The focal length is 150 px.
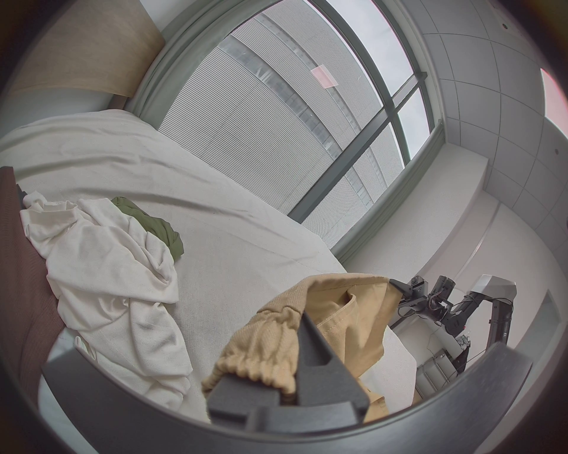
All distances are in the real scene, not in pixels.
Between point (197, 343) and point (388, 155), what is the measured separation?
2.146 m

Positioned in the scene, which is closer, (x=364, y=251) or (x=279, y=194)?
(x=279, y=194)

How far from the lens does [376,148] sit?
136.5 cm

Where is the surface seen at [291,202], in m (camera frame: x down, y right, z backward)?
(-0.239, 0.079, -1.481)

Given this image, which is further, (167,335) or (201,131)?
(201,131)

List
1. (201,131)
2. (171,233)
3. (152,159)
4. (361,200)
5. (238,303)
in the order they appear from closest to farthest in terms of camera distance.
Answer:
(171,233)
(238,303)
(152,159)
(201,131)
(361,200)

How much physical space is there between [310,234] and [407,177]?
1.528 meters

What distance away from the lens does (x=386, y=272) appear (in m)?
1.662

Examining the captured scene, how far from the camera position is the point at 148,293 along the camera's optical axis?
0.432ft

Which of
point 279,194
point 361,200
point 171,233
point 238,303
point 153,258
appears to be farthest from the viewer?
point 361,200

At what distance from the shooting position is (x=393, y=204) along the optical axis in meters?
1.758

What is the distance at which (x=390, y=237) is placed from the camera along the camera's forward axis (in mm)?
1787

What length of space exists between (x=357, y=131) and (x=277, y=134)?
0.848 m

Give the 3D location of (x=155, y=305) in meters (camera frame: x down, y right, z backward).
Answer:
(0.090, -0.147, -0.132)

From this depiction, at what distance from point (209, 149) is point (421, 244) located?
2.420 m

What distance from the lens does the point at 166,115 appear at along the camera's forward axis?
68.3 centimetres

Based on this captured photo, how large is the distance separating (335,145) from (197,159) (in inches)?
46.33

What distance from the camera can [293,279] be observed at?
0.505 metres

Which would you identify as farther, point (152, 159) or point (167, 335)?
point (152, 159)

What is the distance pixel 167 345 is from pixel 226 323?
116mm

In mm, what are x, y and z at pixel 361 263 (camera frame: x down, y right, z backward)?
(495, 1063, -1919)

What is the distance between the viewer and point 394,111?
112.6cm

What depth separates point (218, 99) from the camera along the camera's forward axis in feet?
2.552
